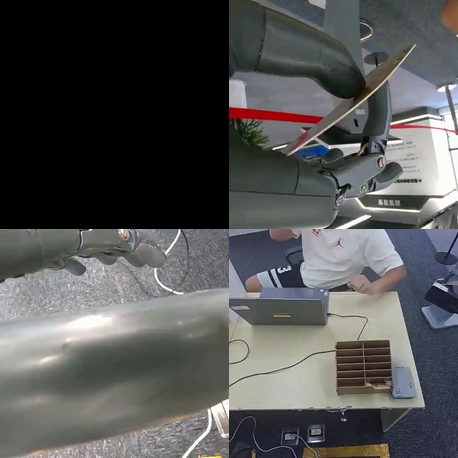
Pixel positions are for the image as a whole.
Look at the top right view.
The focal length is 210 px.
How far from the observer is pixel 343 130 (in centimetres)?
106.6

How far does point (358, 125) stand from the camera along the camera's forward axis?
1.081m

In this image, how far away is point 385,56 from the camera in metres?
2.348

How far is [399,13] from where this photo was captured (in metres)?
1.668

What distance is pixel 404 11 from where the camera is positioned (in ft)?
5.371

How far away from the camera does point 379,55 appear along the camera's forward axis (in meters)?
2.329

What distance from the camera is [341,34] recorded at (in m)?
1.203
